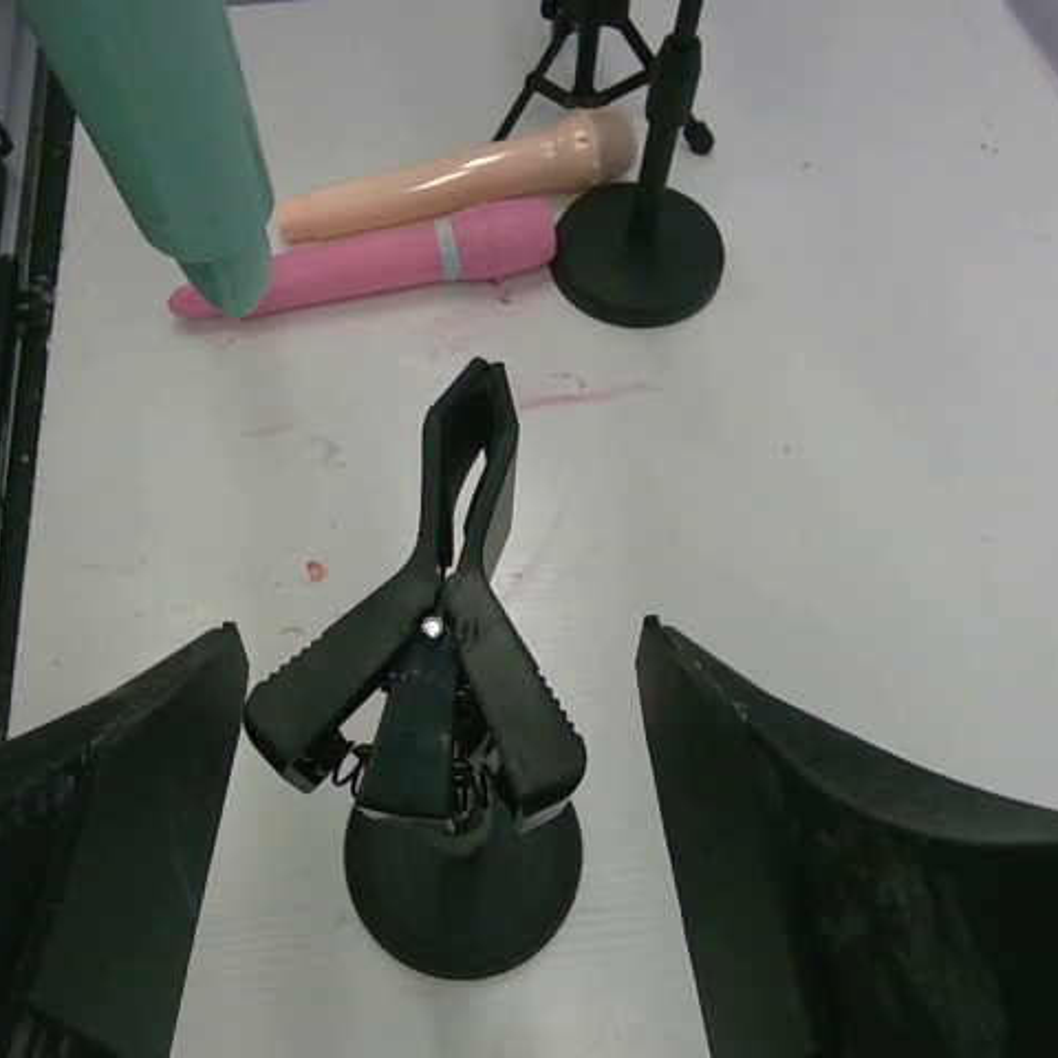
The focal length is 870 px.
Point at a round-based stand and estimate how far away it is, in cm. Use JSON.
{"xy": [472, 915], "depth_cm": 38.0}
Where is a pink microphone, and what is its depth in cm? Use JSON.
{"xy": [492, 241], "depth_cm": 51.7}
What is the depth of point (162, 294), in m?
0.545
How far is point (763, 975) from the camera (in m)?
0.088
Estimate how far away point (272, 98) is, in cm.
62.0
